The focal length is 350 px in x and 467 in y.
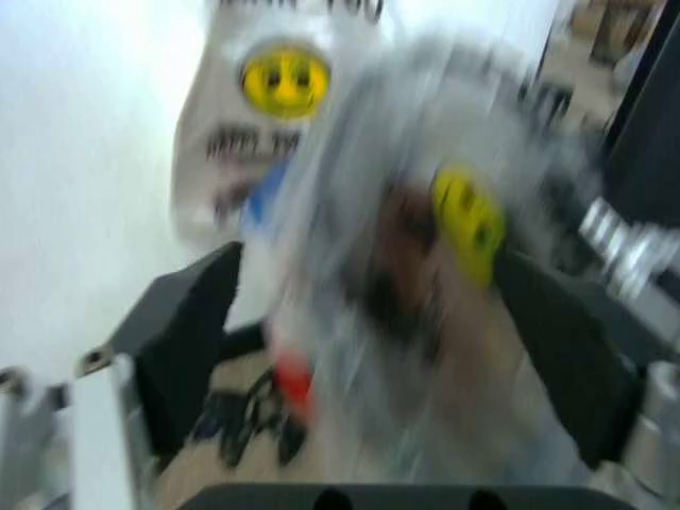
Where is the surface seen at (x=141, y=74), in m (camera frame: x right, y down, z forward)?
(-0.212, -0.146, 0.366)

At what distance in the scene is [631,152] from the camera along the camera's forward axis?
62.8cm

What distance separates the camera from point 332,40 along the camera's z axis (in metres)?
0.401

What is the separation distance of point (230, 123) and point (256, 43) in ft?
0.253

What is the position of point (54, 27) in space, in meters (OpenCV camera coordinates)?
(-0.266, -0.161, 0.320)

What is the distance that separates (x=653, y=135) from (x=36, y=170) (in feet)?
2.925

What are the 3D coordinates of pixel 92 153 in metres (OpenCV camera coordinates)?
(-0.272, -0.086, 0.377)

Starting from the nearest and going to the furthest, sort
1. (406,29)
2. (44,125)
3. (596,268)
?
(596,268) → (44,125) → (406,29)

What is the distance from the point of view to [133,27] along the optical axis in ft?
1.135

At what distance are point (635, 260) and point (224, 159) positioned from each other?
0.409 m

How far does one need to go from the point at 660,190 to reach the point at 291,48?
64.4 centimetres

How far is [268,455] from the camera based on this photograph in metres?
0.472

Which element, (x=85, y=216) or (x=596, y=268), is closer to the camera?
(x=596, y=268)

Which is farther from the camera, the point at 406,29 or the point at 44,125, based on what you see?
the point at 406,29

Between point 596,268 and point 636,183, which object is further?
point 636,183

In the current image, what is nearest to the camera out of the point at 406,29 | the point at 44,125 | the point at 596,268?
the point at 596,268

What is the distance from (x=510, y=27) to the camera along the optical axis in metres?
0.566

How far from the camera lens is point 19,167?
354 mm

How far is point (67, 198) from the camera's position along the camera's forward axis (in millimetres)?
385

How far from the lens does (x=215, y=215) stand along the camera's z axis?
1.474 ft

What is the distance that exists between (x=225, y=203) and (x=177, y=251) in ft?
0.287

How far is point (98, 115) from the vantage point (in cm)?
36.5

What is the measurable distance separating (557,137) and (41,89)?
0.464 metres
